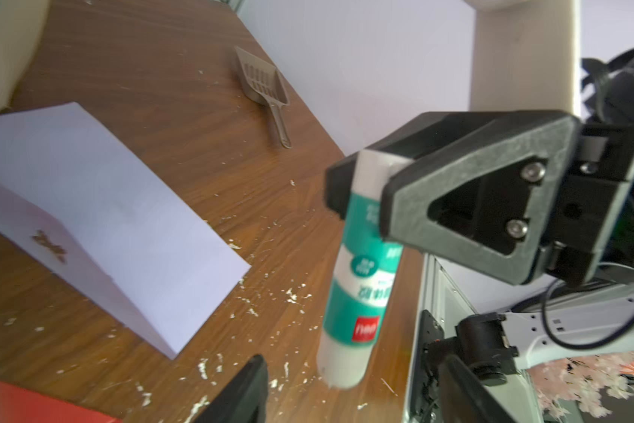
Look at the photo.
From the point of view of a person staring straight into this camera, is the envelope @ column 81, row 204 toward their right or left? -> right
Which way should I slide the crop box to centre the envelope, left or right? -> left
